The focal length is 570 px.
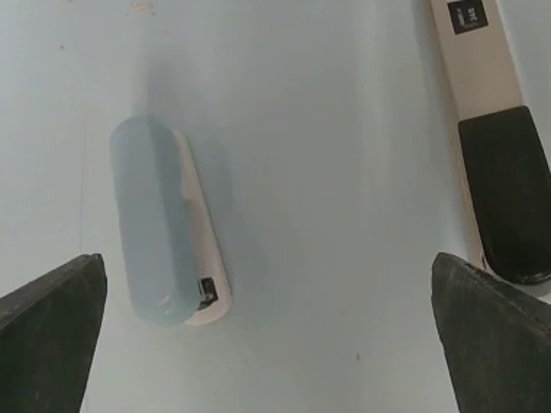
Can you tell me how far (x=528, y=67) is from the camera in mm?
268

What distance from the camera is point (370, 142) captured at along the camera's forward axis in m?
0.288

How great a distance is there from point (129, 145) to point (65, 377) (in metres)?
0.183

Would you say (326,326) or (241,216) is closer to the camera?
(326,326)

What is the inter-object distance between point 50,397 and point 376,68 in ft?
0.765

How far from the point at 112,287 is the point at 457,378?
24.2 centimetres

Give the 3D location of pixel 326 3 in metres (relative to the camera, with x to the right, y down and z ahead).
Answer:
(0.028, -0.113, 0.307)

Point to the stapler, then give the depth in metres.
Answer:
(163, 222), 0.267 metres

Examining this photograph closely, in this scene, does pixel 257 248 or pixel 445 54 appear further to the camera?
pixel 257 248

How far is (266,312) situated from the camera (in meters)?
0.292

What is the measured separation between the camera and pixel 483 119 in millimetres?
247

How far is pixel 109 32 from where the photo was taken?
35.5cm

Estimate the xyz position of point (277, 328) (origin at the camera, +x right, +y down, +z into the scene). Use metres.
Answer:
(0.000, 0.062, 0.289)

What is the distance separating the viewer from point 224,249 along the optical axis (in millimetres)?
307

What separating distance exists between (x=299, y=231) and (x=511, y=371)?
196mm

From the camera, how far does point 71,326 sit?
124mm

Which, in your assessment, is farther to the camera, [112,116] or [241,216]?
[112,116]

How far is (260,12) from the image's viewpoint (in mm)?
320
